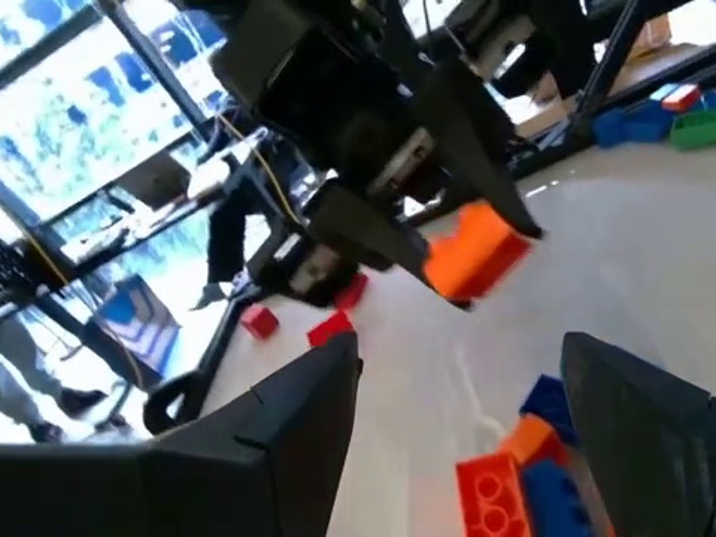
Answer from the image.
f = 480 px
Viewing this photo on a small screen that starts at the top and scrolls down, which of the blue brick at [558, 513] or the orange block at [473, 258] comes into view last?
The blue brick
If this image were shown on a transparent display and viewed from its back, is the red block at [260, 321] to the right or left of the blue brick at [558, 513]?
Right
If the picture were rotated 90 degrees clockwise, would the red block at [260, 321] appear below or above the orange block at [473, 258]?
Above
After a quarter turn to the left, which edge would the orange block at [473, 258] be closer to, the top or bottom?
Top
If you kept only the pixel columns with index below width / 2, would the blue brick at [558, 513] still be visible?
No
